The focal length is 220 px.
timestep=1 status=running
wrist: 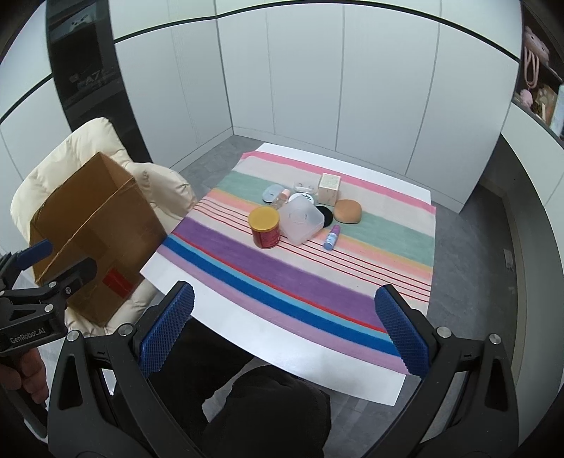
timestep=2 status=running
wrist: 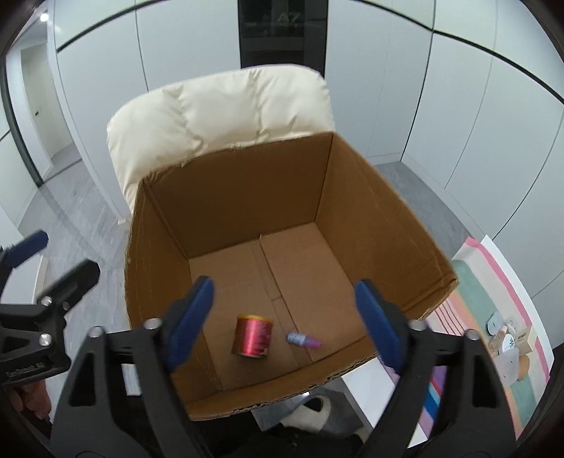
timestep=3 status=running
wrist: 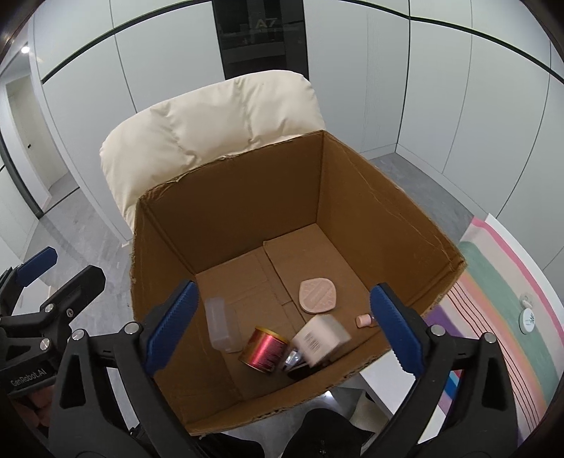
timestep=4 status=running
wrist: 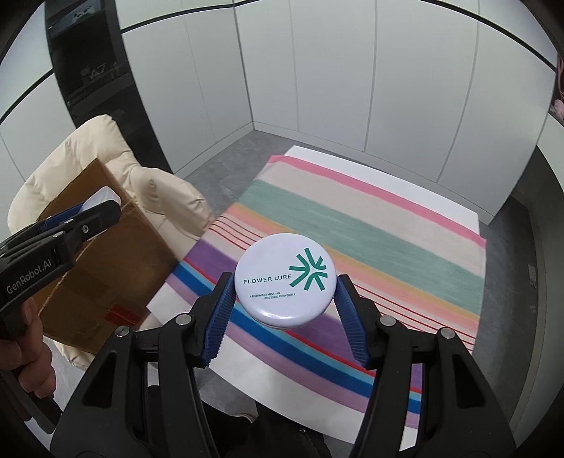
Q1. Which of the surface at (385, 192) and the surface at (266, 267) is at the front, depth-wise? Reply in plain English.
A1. The surface at (266, 267) is nearer.

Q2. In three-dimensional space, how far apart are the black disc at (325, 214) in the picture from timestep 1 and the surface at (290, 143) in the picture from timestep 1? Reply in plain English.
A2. Around 45.0 in.

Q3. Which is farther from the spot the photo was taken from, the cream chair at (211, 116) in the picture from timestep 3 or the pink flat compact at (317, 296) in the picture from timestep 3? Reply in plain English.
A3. The cream chair is further.

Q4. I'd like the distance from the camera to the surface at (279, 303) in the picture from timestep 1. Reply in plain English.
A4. 13.5 in from the camera.

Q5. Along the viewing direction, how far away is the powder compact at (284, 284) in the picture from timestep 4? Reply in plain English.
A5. About 4.3 in from the camera.

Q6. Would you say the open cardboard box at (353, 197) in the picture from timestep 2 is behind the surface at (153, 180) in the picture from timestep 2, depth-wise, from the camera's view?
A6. yes

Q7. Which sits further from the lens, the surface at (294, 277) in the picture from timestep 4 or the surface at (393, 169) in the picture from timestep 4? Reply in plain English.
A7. My answer is the surface at (393, 169) in the picture from timestep 4.

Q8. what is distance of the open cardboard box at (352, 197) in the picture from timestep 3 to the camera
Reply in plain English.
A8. 12.4 in.

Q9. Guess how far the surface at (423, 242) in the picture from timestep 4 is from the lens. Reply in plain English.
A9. It's 13.9 in away.

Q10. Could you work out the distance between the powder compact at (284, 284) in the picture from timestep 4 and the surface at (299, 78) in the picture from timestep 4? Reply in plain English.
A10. Close to 50.7 in.

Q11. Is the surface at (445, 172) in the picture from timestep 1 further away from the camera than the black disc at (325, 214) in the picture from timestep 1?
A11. yes

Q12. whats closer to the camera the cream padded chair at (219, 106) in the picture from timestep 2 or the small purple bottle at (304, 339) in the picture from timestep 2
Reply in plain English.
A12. The nearer one is the small purple bottle.

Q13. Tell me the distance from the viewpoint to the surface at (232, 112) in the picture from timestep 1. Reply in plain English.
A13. About 60.5 in from the camera.

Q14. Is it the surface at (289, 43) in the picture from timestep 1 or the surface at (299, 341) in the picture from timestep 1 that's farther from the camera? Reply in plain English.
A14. My answer is the surface at (289, 43) in the picture from timestep 1.

